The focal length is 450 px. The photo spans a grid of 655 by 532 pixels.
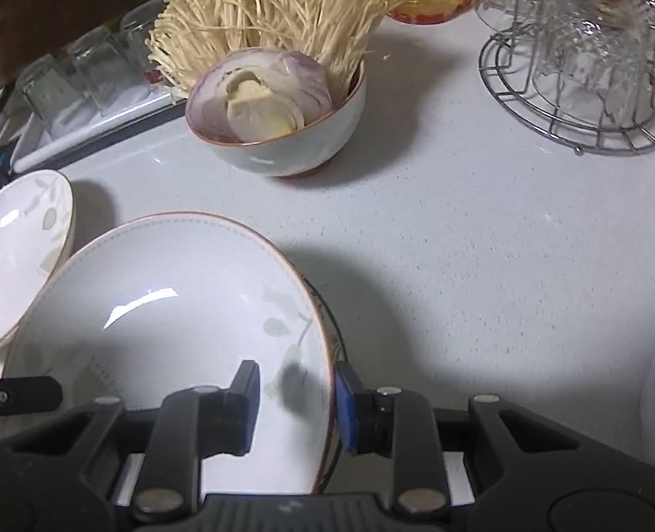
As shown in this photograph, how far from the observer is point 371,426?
0.326 feet

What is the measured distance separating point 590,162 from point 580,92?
0.05 meters

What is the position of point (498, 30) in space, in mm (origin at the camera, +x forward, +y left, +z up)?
(343, -158, 210)

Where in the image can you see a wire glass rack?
[600,139]

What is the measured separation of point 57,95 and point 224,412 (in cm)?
45.4

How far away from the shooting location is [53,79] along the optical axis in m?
0.38

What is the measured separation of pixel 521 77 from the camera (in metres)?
0.30

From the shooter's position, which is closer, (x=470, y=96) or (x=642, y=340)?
(x=642, y=340)

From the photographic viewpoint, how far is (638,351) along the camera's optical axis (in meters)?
0.19

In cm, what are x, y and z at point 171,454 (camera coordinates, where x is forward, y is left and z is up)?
(6.7, 2.6, -3.2)

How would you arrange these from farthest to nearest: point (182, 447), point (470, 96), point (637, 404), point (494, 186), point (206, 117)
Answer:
point (470, 96), point (494, 186), point (206, 117), point (637, 404), point (182, 447)

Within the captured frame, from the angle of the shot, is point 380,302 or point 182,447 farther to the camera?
point 380,302

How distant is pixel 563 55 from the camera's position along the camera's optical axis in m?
0.22

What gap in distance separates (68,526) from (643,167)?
337 millimetres

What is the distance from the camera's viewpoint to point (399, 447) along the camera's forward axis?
0.07 meters

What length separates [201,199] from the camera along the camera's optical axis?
1.048 ft

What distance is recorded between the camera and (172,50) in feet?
0.86

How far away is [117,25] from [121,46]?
0.02 metres
